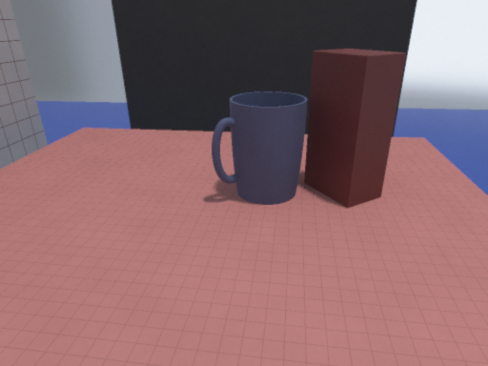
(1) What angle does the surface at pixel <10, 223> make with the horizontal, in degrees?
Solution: 0 deg
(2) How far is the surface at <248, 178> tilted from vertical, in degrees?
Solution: 5 deg
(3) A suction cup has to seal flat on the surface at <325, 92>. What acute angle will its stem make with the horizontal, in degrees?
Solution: 0 deg
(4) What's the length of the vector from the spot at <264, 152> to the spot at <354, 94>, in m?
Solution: 0.11 m
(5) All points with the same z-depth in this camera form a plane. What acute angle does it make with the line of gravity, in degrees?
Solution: 25 deg
